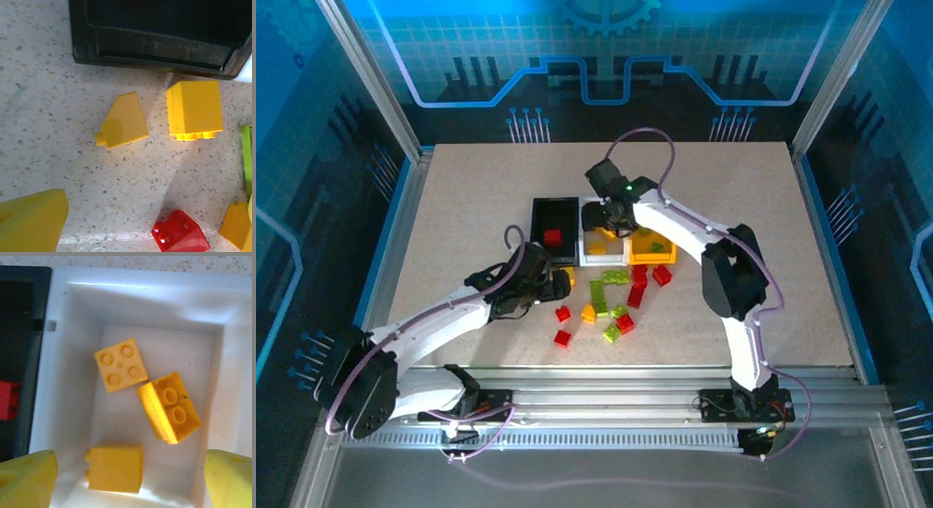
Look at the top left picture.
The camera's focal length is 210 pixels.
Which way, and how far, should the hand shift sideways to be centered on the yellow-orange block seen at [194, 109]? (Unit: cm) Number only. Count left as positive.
-2.6
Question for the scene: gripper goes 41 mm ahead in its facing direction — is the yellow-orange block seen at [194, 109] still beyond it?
Yes
